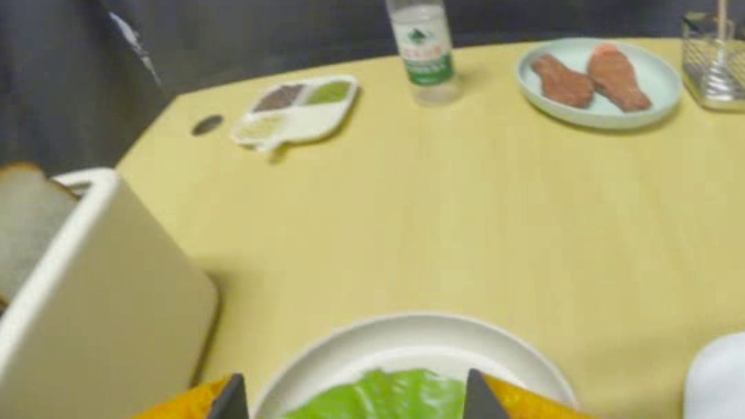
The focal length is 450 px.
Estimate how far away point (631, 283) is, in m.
0.302
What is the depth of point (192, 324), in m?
0.325
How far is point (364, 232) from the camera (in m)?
0.410
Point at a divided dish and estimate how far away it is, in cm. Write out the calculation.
Position in the image: (295, 110)
Opposite edges: (231, 129), (354, 99)
Apparent size = √((354 - 231)² + (129 - 99)²) = 127 px
Physical size ≈ 17.4 cm
Depth = focal length × physical size / apparent size = 450 × 17.4 / 127 = 61.7 cm
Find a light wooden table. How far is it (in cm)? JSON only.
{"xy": [490, 234], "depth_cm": 37.5}
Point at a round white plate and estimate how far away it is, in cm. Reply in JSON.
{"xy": [353, 356], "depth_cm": 29.3}
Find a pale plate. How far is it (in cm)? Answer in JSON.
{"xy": [598, 87], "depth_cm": 50.0}
